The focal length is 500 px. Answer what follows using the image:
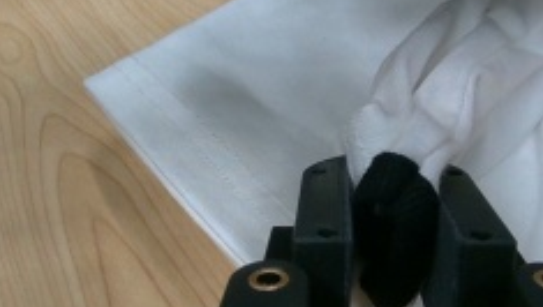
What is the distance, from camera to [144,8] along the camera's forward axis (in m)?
0.269

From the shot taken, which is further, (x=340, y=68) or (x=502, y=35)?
(x=340, y=68)

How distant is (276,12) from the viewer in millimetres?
232

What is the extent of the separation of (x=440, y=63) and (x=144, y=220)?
10.8 centimetres

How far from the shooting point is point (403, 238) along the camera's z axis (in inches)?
3.36

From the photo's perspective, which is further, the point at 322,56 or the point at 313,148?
the point at 322,56

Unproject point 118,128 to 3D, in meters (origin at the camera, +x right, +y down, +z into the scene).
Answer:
(-0.059, -0.010, 0.207)

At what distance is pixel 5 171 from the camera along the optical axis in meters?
0.206

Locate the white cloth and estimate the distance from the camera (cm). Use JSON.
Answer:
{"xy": [491, 51], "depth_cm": 13.3}

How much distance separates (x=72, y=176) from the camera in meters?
0.196

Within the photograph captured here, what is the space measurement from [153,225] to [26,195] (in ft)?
0.182

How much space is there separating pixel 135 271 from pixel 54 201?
0.160 ft

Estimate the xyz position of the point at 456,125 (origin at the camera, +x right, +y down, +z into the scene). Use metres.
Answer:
(0.043, -0.006, 0.112)

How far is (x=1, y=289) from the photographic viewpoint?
0.168m

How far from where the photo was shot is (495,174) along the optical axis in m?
0.135

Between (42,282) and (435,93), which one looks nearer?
(435,93)

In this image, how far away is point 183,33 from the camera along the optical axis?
23.2 cm

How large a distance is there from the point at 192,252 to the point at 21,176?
8.3 centimetres
